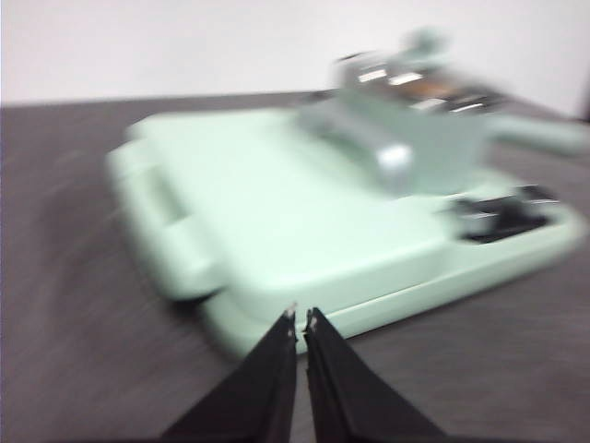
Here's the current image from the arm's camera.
- range offset the steamer at <414, 110> behind the surface at <218, 342> (centimeters): 6
- range offset the surface at <572, 233> behind the surface at <410, 367> (centimeters): 8
- range offset the surface at <488, 116> behind the surface at <279, 210> (centimeters): 8
- the surface at <111, 294> z-depth (centimeters): 31
- estimated depth of the surface at <404, 341> (centimeters): 31
- distance between the surface at <218, 342> and the steamer at <414, 110> (centimeters): 24
